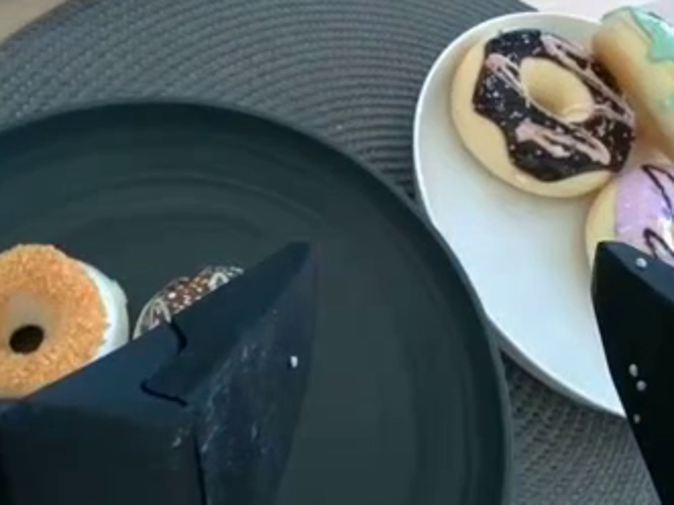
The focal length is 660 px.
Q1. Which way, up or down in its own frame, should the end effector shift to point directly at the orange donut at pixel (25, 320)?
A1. down

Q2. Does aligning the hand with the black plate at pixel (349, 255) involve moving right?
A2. no

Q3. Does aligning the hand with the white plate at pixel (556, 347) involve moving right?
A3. yes

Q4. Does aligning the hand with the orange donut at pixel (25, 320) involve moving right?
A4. no

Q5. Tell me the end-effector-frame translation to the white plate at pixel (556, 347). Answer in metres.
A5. right: 0.046 metres, down: 0.087 metres, forward: 0.101 metres

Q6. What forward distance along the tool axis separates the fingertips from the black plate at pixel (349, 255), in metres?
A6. 0.104 metres

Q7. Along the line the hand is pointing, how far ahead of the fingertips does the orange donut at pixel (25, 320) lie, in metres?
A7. 0.054 metres

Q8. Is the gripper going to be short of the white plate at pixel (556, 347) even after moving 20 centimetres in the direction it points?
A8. no

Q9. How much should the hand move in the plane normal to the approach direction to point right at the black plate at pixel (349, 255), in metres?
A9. left: 0.027 metres, down: 0.052 metres

